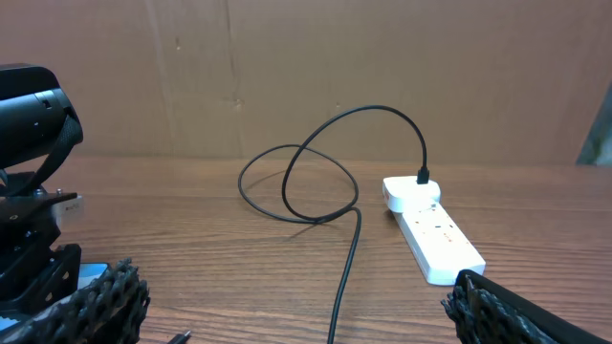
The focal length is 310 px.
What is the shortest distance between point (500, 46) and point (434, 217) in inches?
13.45

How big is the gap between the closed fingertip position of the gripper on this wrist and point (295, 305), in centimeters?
23.8

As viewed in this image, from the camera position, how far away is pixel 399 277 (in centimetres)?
34.2

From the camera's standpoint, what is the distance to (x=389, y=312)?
0.30 metres

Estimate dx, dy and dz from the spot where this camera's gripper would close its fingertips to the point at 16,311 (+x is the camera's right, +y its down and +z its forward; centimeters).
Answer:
(-19.3, 6.1, 11.3)

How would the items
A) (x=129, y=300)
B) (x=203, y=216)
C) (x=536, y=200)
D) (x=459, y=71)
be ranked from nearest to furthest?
1. (x=129, y=300)
2. (x=203, y=216)
3. (x=536, y=200)
4. (x=459, y=71)

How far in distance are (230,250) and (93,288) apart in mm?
320

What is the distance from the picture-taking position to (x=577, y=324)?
28.5 centimetres

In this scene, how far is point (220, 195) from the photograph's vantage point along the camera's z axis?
0.51 m

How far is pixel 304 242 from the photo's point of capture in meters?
0.40

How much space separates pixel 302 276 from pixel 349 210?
147 mm

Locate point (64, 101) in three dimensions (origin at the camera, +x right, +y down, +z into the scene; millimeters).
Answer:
(-179, -52, 231)

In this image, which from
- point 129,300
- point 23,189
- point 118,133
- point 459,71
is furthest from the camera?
point 118,133

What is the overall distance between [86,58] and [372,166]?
587mm

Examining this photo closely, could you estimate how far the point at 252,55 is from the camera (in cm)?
56.2

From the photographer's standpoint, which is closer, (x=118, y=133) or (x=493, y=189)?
(x=493, y=189)

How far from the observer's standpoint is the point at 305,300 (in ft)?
1.03

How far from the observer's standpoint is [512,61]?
20.89 inches

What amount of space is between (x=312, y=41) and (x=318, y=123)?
0.15m

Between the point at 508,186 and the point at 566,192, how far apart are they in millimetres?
87

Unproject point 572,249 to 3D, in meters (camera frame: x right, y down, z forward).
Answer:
(0.330, 0.097, 0.377)

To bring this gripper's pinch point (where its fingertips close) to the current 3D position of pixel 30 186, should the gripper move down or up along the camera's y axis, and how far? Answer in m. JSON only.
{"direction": "up", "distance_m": 0.023}

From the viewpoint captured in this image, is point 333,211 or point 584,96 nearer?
point 333,211

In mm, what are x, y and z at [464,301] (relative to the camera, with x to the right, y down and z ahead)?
(47, 38, 89)

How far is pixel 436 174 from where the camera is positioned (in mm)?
568

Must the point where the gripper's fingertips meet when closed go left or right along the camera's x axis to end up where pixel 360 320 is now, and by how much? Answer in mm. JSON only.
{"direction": "right", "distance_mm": 54}

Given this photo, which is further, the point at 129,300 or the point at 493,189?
the point at 493,189
